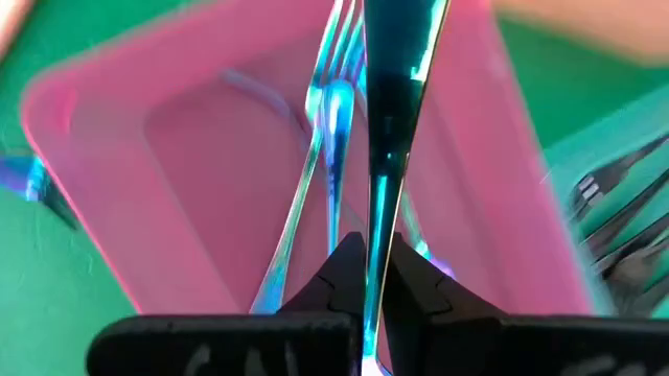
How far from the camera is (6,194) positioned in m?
0.20

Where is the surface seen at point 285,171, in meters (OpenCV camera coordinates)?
(-0.032, -0.011, 0.207)

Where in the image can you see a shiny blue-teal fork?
(389, 104)

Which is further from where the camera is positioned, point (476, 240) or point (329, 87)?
point (476, 240)

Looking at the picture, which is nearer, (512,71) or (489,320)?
(489,320)

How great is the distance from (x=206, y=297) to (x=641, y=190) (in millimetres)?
294

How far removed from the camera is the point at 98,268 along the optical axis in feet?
0.70

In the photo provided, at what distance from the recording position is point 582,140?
217mm

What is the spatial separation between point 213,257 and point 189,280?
0.02 meters

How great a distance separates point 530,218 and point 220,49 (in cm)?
20.4

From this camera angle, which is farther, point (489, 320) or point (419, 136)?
point (419, 136)

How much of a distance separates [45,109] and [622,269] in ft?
1.24

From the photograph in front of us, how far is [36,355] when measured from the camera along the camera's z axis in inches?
8.61

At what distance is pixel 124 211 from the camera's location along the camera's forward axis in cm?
20.8

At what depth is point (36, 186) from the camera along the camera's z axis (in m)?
0.20

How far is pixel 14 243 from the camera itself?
0.21 m

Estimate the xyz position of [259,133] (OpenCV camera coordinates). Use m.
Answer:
(-0.047, -0.034, 0.203)

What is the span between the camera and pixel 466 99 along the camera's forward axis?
207 mm
